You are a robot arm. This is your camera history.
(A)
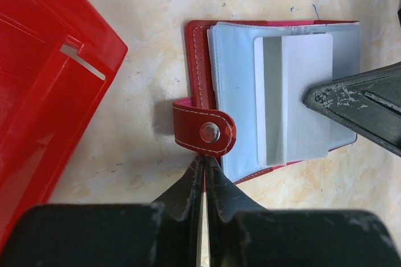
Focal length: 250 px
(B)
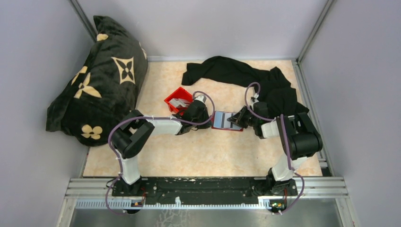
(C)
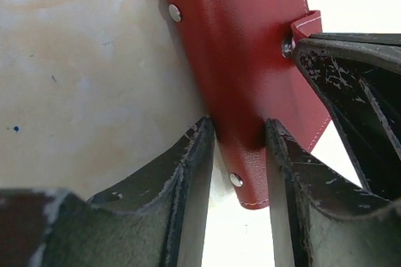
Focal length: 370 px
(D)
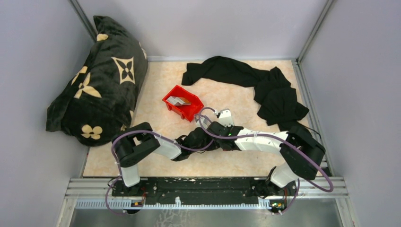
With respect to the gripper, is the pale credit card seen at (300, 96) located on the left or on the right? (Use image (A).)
right
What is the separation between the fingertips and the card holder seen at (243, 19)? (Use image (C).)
4cm
